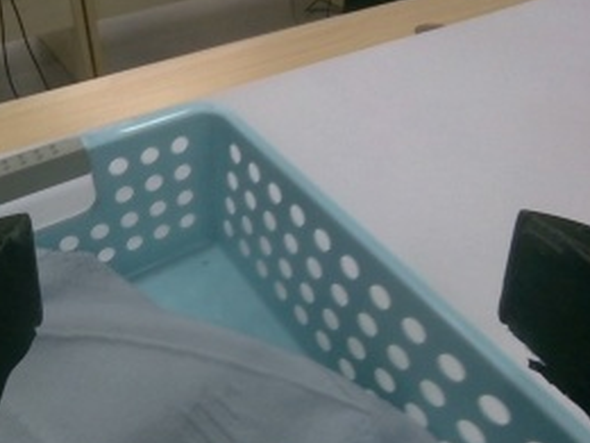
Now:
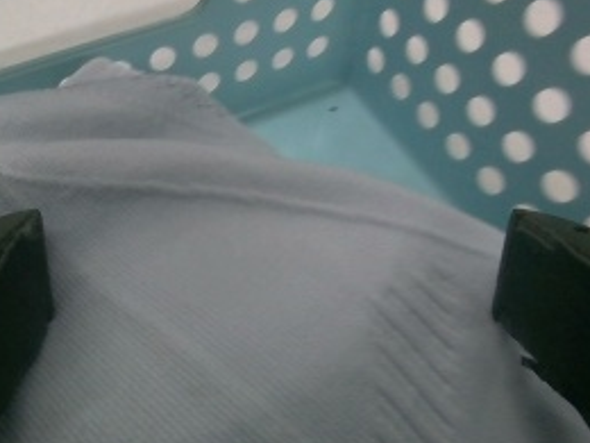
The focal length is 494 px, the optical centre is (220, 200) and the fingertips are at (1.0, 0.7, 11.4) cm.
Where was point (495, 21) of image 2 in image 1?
[278, 214]
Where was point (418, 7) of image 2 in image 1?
[242, 199]
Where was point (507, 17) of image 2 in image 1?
[282, 213]
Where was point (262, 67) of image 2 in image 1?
[146, 239]
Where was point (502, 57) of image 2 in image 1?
[286, 236]
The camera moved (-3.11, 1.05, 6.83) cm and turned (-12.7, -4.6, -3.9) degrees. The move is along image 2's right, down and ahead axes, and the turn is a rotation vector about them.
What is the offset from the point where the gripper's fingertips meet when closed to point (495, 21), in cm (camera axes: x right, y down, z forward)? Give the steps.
In image 1: (278, 214)
Lens distortion: small
With the camera's turn undone = (278, 214) rotated by (12.7, 4.6, 3.9) degrees = (323, 108)
Shift in x = 323 - 495 = -172 px
Pixels from centre = 323 - 220 = 103 px
Depth = (focal length * move right - pixels from centre * move ahead) / shift = (494 * (-3.11) - 103 * 6.83) / (-172) = (-1536.34 - 703.49) / (-172) = -2239.83 / (-172) = 13.0 cm
Right of the camera = (x - centre x) * depth / focal length = (495 - 220) * 13.0 / 494 = 7.2 cm
Down from the camera = (y - centre y) * depth / focal length = (21 - 200) * 13.0 / 494 = -4.7 cm
From the fingertips = (right, down, depth) - fingertips = (7.2, -4.7, 13.0) - (1.0, 0.7, 11.4) = (6.2, -5.4, 1.6) cm
Between the fingers? no
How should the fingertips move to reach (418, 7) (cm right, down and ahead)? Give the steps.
In image 1: (242, 199)
Lens distortion: small
With the camera's turn undone = (242, 199) rotated by (12.7, 4.6, 3.9) degrees = (287, 90)
Shift in x = 287 - 418 = -131 px
Pixels from centre = 287 - 220 = 67 px
Depth = (focal length * move right - pixels from centre * move ahead) / shift = (494 * (-3.11) - 67 * 6.83) / (-131) = (-1536.34 - 457.61) / (-131) = -1993.95 / (-131) = 15.2 cm
Right of the camera = (x - centre x) * depth / focal length = (418 - 220) * 15.2 / 494 = 6.1 cm
Down from the camera = (y - centre y) * depth / focal length = (7 - 200) * 15.2 / 494 = -5.9 cm
From the fingertips = (right, down, depth) - fingertips = (6.1, -5.9, 15.2) - (1.0, 0.7, 11.4) = (5.1, -6.6, 3.8) cm
Between the fingers? no
